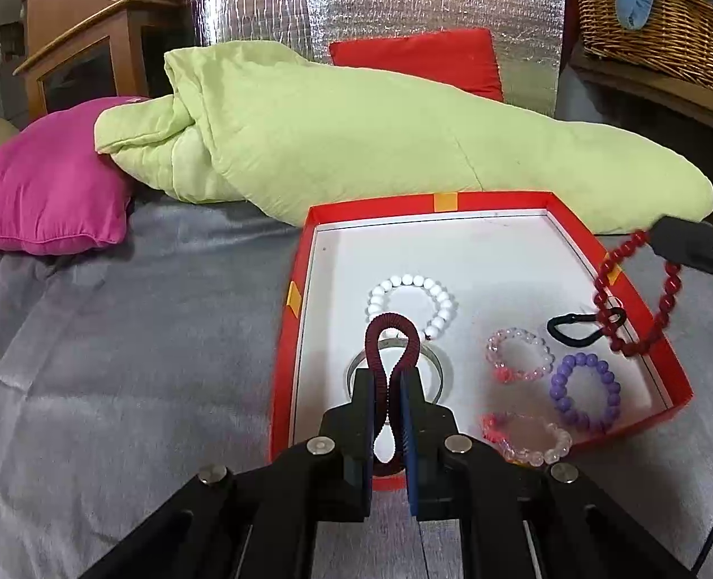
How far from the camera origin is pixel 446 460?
73mm

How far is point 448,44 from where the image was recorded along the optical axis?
2.206ft

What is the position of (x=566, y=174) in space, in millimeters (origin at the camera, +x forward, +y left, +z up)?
(321, -233, 130)

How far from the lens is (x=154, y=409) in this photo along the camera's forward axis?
21.1 centimetres

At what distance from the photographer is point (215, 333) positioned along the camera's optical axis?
270 millimetres

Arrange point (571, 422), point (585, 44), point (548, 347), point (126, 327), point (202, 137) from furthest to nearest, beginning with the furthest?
point (585, 44) > point (202, 137) > point (126, 327) > point (548, 347) > point (571, 422)

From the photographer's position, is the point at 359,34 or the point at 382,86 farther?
the point at 359,34

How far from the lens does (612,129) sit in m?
0.399

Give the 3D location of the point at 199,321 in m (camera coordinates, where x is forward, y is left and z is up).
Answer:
(0.282, 0.138, -0.028)

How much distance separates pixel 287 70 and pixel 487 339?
359 millimetres

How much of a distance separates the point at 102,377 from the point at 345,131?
317 mm

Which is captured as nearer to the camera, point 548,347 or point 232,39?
point 548,347

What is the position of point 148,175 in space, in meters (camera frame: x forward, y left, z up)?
(0.342, 0.247, 0.132)

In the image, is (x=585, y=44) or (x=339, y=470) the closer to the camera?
(x=339, y=470)

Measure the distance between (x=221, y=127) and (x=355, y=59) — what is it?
586 mm

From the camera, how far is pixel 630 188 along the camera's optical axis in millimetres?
310

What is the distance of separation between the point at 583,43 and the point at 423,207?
0.763 meters

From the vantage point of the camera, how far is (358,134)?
1.022ft

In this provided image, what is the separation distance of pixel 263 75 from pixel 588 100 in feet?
3.216

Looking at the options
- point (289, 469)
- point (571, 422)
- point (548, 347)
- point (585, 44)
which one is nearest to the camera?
point (289, 469)

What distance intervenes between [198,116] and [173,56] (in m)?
0.125

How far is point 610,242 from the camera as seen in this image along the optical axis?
1.087ft

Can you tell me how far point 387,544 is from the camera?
14.2 cm
